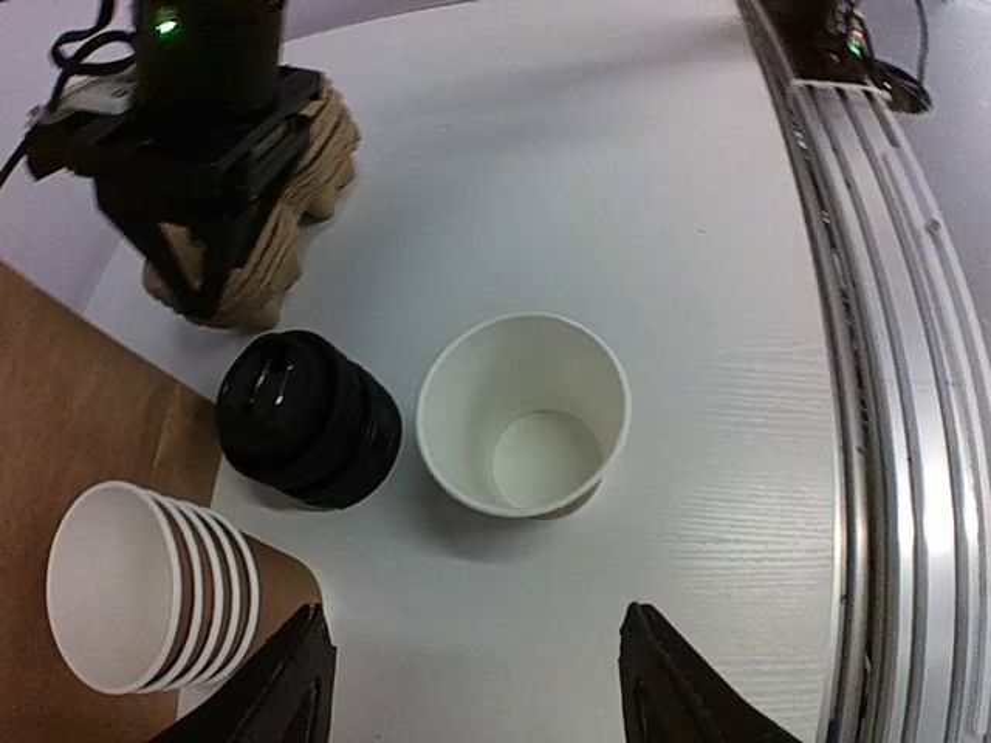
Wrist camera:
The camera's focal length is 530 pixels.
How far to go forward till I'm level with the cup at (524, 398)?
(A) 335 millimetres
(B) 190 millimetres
B
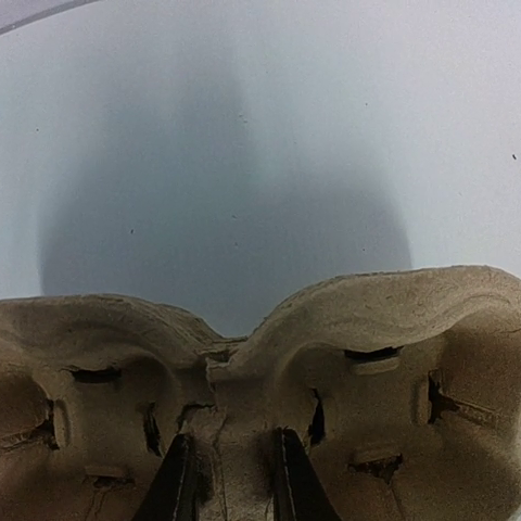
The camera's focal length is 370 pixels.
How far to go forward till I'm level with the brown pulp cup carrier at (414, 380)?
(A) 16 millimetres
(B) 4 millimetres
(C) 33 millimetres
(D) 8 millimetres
C
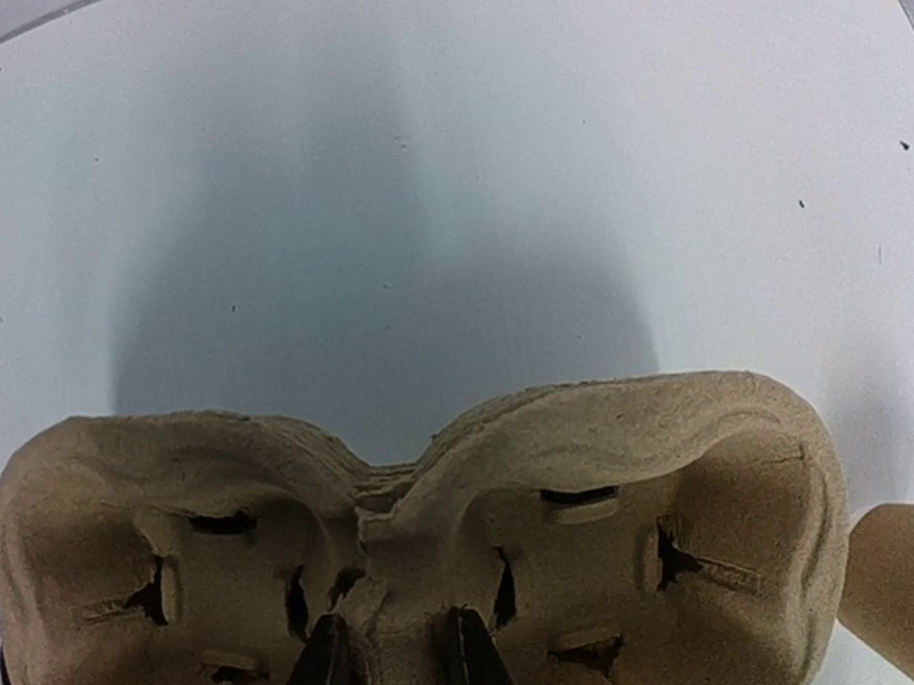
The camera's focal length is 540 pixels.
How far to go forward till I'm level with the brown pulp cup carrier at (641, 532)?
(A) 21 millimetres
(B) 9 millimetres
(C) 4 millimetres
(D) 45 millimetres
D
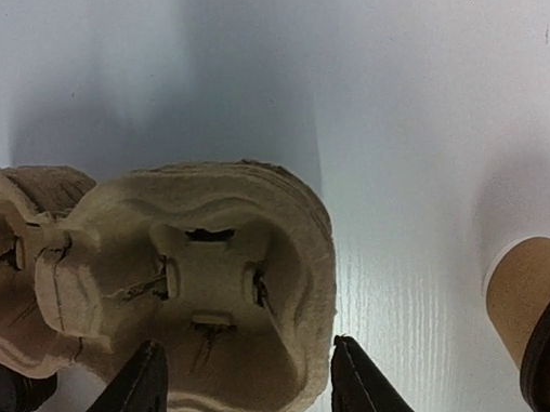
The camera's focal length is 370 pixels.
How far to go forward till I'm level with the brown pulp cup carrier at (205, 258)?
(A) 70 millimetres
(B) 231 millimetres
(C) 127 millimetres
A
